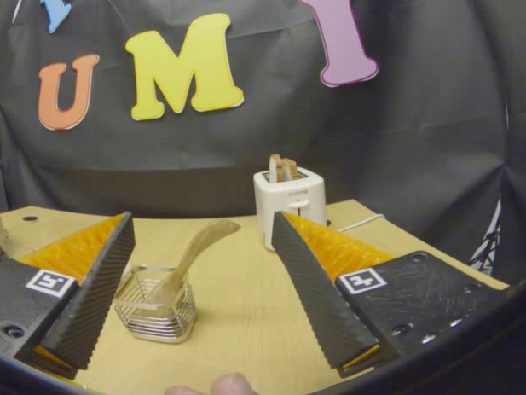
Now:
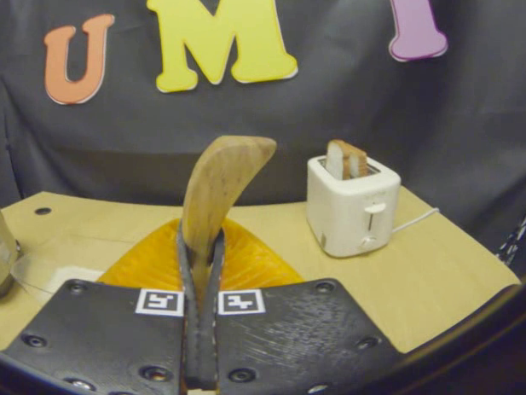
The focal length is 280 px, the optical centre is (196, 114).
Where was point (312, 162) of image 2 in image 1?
[257, 175]
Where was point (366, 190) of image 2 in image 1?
[289, 189]
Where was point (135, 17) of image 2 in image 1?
[116, 57]
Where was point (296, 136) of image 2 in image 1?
[245, 154]
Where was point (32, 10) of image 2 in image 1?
[29, 46]
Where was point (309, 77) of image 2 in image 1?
[253, 104]
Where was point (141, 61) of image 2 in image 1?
[120, 94]
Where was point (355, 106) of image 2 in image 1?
[293, 127]
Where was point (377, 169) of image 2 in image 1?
[305, 175]
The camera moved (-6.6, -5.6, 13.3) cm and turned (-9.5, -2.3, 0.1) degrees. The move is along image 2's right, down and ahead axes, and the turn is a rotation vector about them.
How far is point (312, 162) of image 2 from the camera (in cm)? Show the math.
In image 1: (257, 175)
Lens distortion: too large to triangulate
Depth by eye ≈ 52.9 cm
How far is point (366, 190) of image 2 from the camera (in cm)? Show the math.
In image 1: (289, 189)
Lens distortion: too large to triangulate
Depth by eye ≈ 35.2 cm
